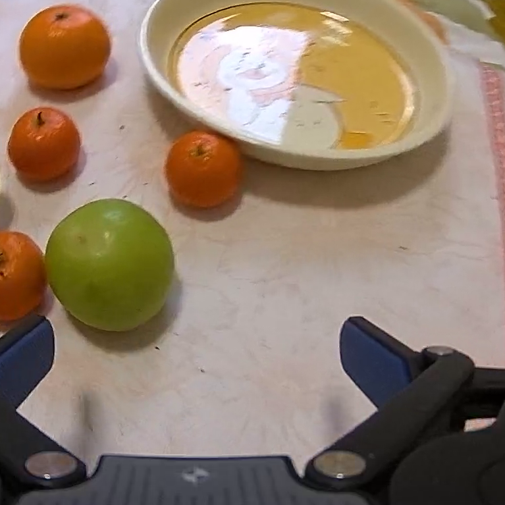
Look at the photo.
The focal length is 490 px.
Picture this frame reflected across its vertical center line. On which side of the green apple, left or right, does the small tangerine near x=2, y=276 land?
Right.
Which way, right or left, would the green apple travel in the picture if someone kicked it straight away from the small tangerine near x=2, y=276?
Right.
